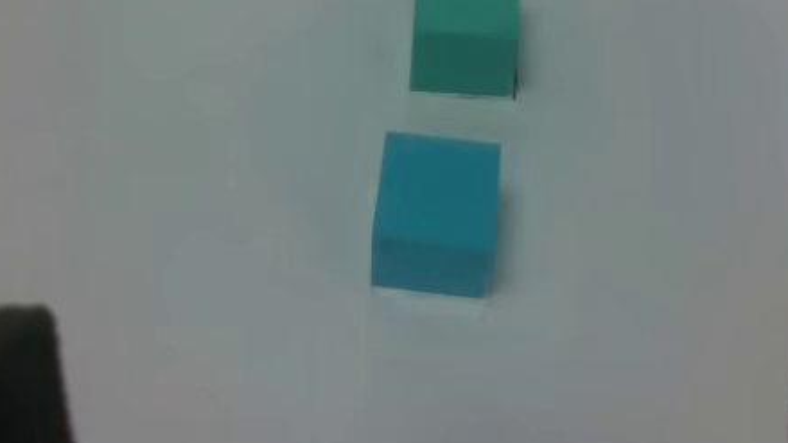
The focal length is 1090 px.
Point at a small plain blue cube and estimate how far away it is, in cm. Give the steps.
Pixel: (435, 214)
Endpoints: (429, 292), (447, 139)
Size in the image = √((447 - 429)² + (292 - 139)²) = 154 px
True size ≈ 5.3 cm
Depth = focal length · true size / size in the image = 1090 · 5.3 / 154 = 37.5 cm
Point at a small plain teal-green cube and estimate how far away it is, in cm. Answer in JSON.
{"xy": [464, 18], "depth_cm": 41.0}
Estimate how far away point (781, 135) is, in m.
0.428
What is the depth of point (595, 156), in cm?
41.8
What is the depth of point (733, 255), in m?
0.394
